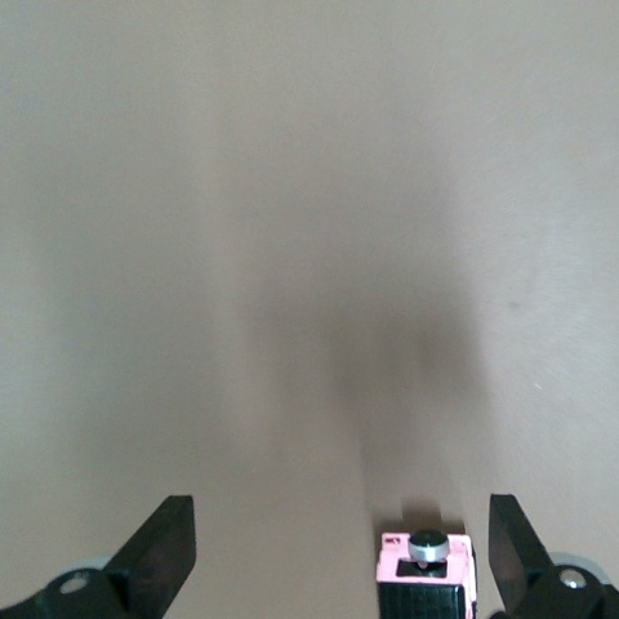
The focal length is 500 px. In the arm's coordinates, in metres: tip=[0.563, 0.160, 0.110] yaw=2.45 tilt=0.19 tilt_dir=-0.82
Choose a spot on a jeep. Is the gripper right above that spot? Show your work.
Jeep: pixel (423, 580)
Going straight down, the gripper lands at: (395, 413)
Offset right in the picture: about 0.018 m
Offset up in the picture: about -0.069 m
Picture right, in the arm's axes = (cos(yaw), sin(yaw)) = (cos(2.45), sin(2.45)) = (-0.770, 0.638)
Picture up, in the arm's axes = (-sin(yaw), cos(yaw)) = (-0.638, -0.770)
Move = offset right * picture right + offset up * picture up = 0.018 * (-0.770, 0.638) + (-0.069) * (-0.638, -0.770) = (0.030, 0.065) m
Target = tip + move = (0.563, 0.160) + (0.030, 0.065) = (0.593, 0.225) m
Length of the move = sqrt(0.030^2 + 0.065^2) = 0.072 m
Lined up (within 0.02 m)? 0.072 >= 0.02, so no
